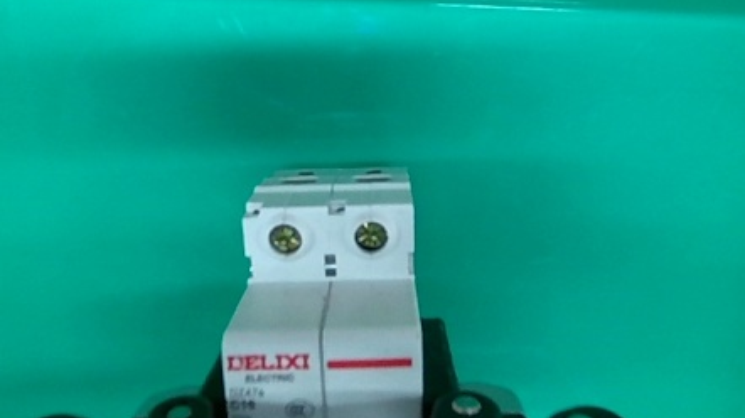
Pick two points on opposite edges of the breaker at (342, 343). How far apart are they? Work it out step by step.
True size ≈ 3.6 cm
Opposite edges: (223, 343), (420, 343)
Size in the image = 420 - 223 = 197 px
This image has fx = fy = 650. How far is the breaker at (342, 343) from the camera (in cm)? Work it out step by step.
Distance from the camera = focal length * true size / size in the image = 650 * 3.6 / 197 = 11.9 cm
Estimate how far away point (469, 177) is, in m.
0.193
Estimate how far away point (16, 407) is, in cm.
20.7
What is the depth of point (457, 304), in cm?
20.0
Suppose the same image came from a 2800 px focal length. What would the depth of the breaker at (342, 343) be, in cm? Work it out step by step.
Distance from the camera = focal length * true size / size in the image = 2800 * 3.6 / 197 = 51.2 cm
